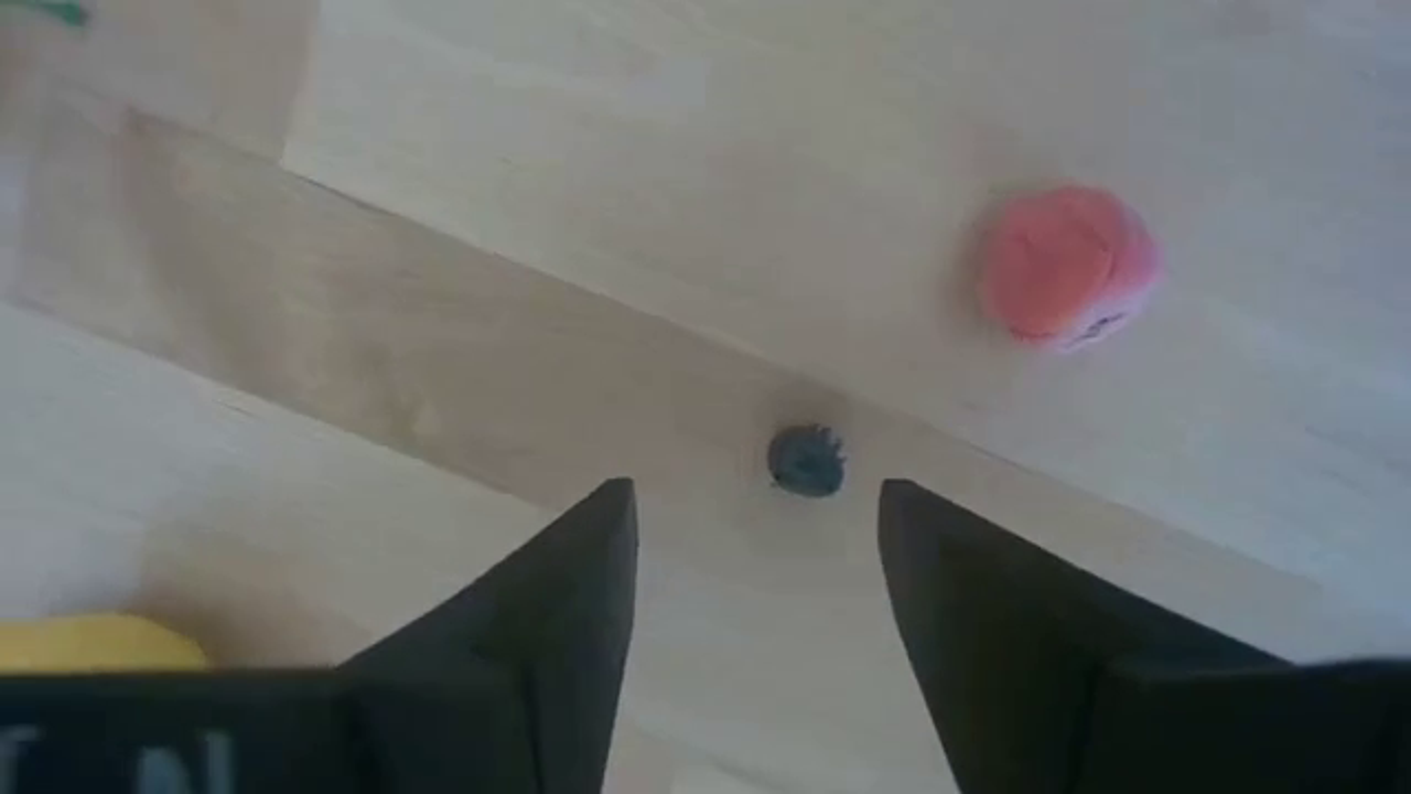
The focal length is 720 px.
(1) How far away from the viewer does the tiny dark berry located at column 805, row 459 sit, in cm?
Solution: ~15.1cm
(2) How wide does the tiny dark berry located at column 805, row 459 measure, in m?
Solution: ~0.016m
